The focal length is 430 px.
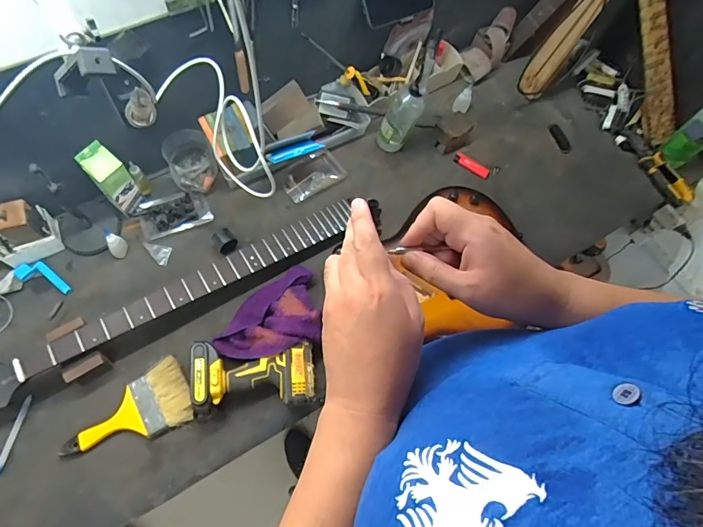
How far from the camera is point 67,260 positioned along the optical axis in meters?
0.795

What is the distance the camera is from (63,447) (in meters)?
0.663

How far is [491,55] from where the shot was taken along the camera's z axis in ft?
3.656

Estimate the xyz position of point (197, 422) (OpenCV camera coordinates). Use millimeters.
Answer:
(-260, 268, 704)

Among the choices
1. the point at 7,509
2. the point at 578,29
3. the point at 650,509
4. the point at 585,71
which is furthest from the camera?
the point at 585,71

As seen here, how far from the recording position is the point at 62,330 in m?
0.685

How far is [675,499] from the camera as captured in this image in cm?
19.3

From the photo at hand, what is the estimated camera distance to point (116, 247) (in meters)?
0.779

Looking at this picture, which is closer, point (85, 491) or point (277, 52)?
point (85, 491)

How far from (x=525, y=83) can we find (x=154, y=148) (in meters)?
0.869

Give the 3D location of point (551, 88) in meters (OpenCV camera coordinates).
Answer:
(0.478, -0.423, 1.104)

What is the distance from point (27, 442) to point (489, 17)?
1.534 meters

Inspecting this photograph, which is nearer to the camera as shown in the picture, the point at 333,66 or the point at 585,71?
the point at 333,66

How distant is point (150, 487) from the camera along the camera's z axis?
674 millimetres

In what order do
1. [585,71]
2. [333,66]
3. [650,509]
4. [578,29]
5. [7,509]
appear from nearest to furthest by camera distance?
[650,509]
[7,509]
[333,66]
[578,29]
[585,71]

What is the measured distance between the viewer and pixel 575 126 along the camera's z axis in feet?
3.568

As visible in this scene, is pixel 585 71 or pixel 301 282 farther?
pixel 585 71

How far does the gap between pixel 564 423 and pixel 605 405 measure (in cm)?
2.3

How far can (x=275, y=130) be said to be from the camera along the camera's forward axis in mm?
945

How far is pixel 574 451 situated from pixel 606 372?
7.2cm

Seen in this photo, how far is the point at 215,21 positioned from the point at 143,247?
430 mm

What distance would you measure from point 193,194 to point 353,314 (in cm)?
63.2

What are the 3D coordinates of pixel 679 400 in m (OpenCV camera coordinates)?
(0.158, 0.066, 0.229)
